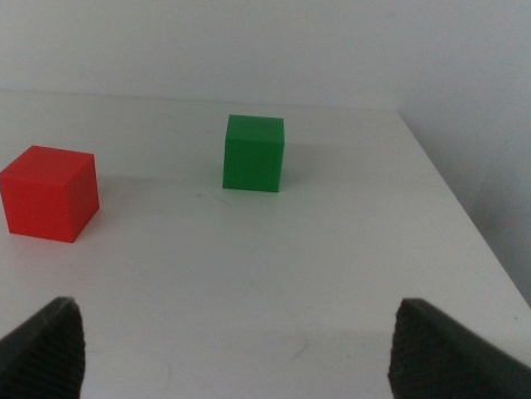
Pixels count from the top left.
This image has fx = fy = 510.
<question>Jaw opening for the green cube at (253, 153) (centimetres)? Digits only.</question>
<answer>5.0</answer>
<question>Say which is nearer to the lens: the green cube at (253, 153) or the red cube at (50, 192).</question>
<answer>red cube</answer>
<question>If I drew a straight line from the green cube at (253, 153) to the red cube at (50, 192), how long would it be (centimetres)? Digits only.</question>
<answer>17.1</answer>
